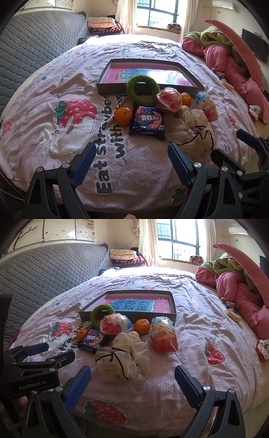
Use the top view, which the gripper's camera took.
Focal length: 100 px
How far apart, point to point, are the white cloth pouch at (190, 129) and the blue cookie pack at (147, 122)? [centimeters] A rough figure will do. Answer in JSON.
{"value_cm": 8}

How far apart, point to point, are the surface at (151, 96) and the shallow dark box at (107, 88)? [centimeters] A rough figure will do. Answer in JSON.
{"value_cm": 11}

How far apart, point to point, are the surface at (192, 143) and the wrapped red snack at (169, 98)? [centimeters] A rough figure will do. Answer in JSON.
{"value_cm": 8}

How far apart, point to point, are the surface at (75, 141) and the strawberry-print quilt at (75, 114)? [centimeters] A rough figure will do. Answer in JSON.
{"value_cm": 6}

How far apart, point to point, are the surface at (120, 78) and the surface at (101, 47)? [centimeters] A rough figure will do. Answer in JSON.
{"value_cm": 50}

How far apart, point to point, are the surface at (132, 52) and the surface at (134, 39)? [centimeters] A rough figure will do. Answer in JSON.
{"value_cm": 48}

